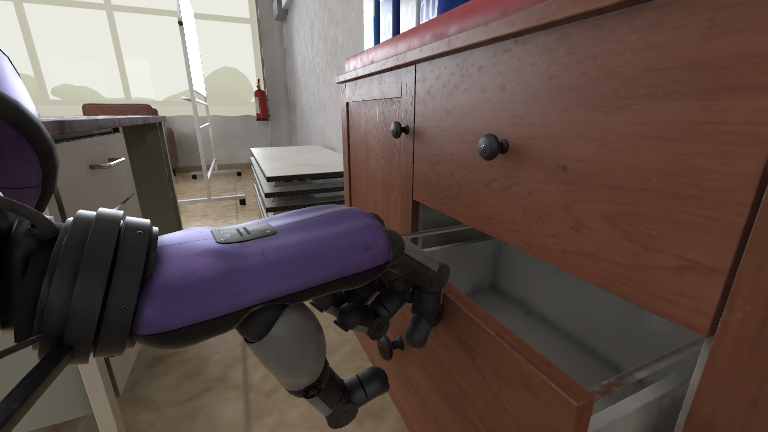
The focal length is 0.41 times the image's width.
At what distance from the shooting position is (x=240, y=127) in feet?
14.87

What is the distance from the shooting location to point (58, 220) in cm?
56.3

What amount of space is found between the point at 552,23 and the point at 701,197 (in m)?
0.21

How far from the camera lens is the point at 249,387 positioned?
3.155 feet

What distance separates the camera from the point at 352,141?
101.5cm

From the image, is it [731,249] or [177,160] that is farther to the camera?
[177,160]

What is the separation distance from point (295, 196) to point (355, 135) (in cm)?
90.3

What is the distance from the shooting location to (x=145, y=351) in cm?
110.8

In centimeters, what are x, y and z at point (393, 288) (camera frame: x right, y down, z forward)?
(0.9, 7.2, 32.7)

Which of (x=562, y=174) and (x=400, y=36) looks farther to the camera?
(x=400, y=36)

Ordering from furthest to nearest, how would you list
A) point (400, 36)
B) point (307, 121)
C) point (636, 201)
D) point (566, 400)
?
point (307, 121)
point (400, 36)
point (636, 201)
point (566, 400)

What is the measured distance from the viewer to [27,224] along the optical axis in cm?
17.1

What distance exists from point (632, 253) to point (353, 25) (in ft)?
6.99

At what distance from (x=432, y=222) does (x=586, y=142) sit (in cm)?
40.2

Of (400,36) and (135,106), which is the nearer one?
(400,36)

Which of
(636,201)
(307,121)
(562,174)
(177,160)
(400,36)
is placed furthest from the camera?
(177,160)

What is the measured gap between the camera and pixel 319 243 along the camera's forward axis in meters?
0.23

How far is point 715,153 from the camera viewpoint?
24.2 centimetres

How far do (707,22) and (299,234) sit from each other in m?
0.33

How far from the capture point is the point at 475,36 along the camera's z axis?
43.9 cm

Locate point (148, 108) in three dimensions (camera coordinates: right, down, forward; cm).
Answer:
(-270.2, -123.4, 380.2)

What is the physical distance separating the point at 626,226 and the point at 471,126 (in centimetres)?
24.9

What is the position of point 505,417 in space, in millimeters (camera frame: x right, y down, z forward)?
(99, 165, 271)
